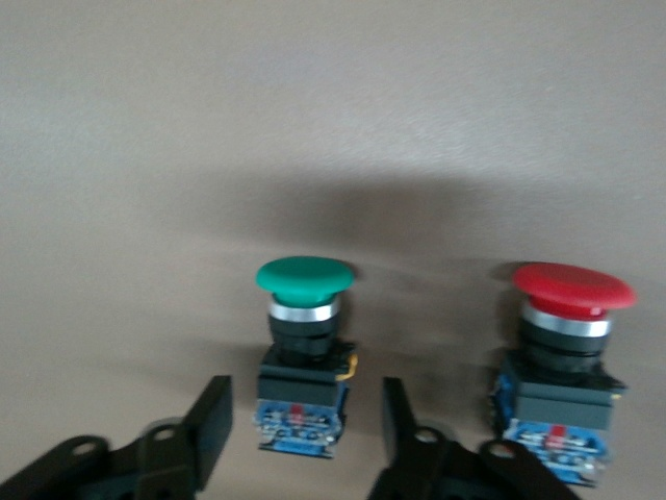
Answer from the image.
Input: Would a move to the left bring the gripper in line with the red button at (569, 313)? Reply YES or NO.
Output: NO
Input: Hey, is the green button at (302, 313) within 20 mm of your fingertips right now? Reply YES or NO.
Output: NO
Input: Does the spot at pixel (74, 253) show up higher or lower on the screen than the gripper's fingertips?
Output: higher
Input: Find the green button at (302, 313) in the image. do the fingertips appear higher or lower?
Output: lower
